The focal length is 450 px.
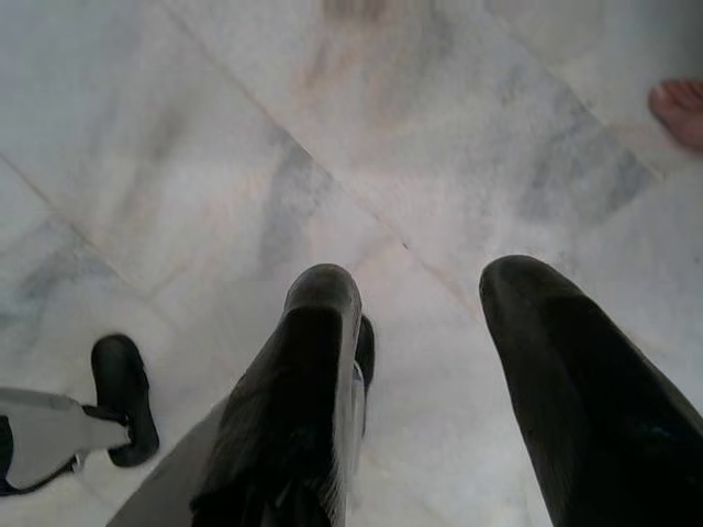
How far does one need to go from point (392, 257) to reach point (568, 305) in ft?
1.861

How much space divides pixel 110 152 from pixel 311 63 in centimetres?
32.3

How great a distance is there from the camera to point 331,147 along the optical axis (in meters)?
0.642

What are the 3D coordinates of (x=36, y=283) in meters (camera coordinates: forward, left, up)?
(0.663, 0.473, -0.035)

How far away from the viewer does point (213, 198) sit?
2.136ft

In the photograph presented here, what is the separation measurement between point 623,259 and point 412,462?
422 mm

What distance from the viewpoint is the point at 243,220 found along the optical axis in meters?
0.651

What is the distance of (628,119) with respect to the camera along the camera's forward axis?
0.629 metres

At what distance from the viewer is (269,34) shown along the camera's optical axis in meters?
0.641

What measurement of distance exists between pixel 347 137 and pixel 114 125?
1.128 feet

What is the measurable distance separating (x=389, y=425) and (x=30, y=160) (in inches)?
25.91

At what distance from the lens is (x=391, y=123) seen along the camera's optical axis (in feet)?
2.091

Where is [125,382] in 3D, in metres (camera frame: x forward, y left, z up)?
(0.642, 0.328, -0.177)

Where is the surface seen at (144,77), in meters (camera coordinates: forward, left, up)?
(0.649, 0.305, 0.268)

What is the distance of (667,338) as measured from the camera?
0.638 meters

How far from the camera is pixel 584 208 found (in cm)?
63.6

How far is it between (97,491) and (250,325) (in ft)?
1.139

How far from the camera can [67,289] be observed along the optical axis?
0.662m
